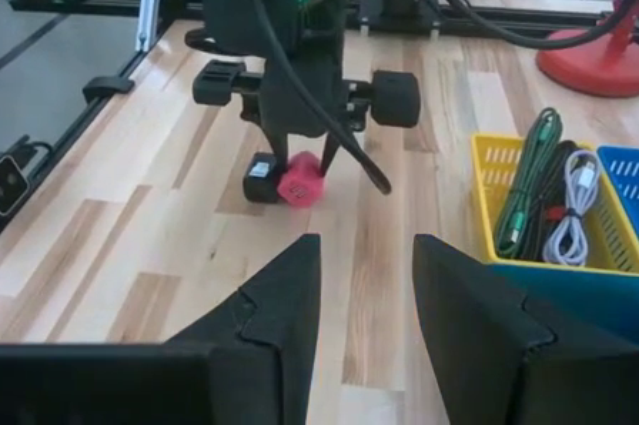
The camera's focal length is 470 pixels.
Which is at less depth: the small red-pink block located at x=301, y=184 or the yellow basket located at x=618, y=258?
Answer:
The yellow basket.
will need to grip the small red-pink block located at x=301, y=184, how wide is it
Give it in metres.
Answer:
0.038 m.
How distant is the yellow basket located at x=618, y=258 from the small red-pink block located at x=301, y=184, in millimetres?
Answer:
261 mm.
